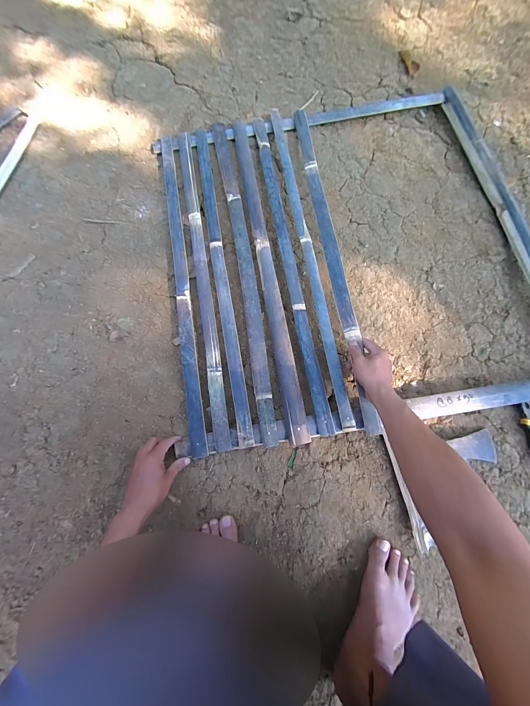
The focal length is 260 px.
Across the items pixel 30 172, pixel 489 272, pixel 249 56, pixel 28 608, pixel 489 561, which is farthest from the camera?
pixel 249 56

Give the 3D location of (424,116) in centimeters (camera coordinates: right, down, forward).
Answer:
(49.0, -72.7, 79.2)

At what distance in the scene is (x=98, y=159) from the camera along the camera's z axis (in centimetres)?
76.4

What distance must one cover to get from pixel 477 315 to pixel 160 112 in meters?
1.075

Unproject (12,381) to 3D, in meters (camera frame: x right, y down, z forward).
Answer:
(-0.608, 0.068, 0.620)

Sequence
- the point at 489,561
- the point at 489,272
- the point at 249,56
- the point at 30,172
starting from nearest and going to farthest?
the point at 489,561 → the point at 489,272 → the point at 30,172 → the point at 249,56

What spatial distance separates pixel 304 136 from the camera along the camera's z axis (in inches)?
28.50

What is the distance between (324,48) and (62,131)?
2.947ft

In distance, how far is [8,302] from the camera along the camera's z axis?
0.664m

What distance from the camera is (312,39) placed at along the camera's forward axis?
0.878 metres

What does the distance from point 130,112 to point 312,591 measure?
52.44 inches

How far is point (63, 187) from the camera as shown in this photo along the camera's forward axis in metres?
0.748

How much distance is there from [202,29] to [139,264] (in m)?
0.912

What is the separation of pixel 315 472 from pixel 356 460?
0.288 feet

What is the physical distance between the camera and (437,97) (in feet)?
2.515

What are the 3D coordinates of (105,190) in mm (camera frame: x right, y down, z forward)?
(-458, -467, 738)

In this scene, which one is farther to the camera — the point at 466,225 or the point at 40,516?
the point at 466,225

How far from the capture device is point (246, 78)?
2.716 feet

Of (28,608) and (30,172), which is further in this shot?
(30,172)

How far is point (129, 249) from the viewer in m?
0.687

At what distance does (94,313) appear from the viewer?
0.650 meters

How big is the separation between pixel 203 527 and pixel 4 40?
68.40 inches

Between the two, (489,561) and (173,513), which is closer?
(489,561)
